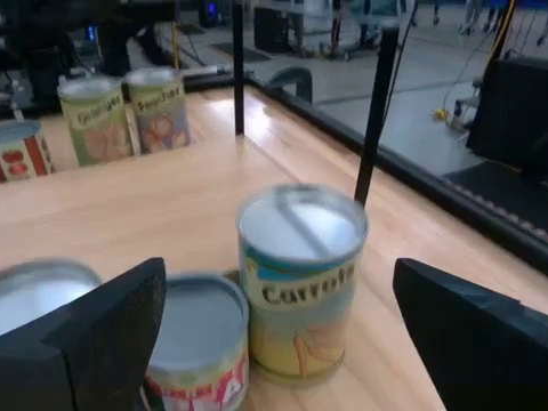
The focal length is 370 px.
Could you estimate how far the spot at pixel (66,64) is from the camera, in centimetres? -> Roughly 60.4 centimetres from the viewpoint.
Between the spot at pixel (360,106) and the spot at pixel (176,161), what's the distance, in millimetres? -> approx 2994 millimetres
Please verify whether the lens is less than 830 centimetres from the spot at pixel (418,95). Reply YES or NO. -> YES.
